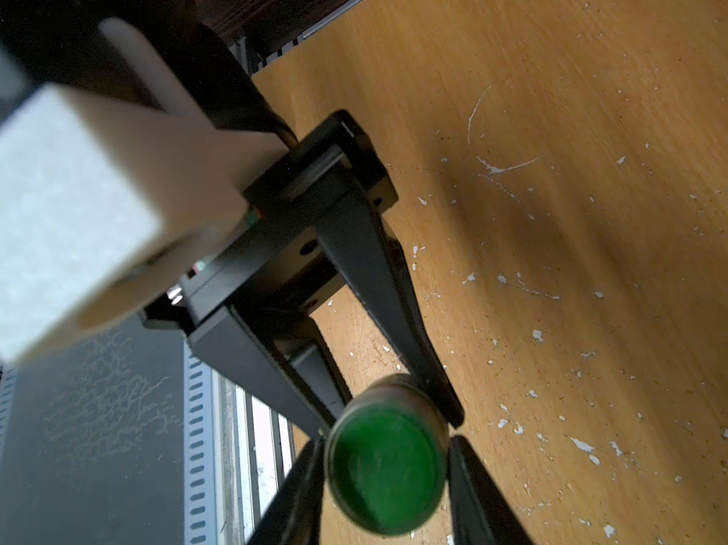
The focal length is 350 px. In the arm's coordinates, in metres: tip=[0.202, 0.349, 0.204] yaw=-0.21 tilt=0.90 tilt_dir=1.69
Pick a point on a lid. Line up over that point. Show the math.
Lid: at (385, 472)
Going straight down, the gripper lands at: (379, 456)
Gap right in the picture ≈ 0.005 m
Gap up in the picture ≈ -0.003 m
Picture right, in the arm's axes = (cos(yaw), sin(yaw)) = (cos(-0.21), sin(-0.21)) = (0.978, -0.208)
Picture up, in the arm's axes = (-sin(yaw), cos(yaw)) = (0.208, 0.978)
Move = gap right × picture right + gap up × picture up = 0.005 × (0.978, -0.208) + (-0.003) × (0.208, 0.978) = (0.004, -0.004) m
Goal = tip + move = (0.202, 0.349) + (0.004, -0.004) = (0.206, 0.345) m
Distance to move = √(0.004² + (-0.004)²) = 0.006 m
Lined up before the move (within 0.02 m)? 0.006 < 0.02, so yes
